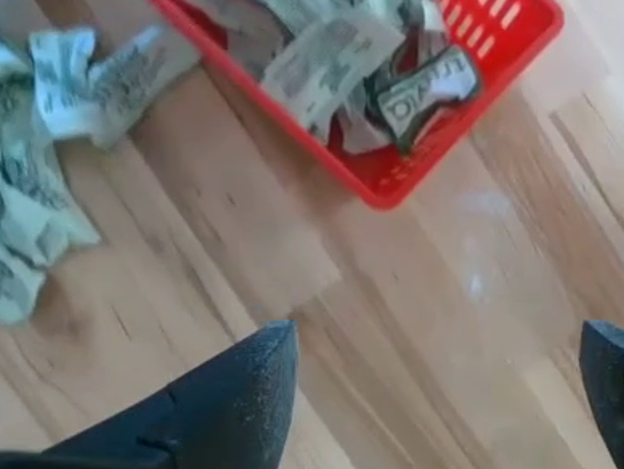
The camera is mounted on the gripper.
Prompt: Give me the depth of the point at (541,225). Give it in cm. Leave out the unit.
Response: 24.6

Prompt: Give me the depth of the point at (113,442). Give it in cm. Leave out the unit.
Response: 6.4

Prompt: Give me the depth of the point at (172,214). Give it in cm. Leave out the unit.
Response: 24.5

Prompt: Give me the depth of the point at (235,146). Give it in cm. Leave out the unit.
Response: 24.9

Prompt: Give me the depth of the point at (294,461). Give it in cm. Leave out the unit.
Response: 23.2

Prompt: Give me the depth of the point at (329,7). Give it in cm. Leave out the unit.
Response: 21.4

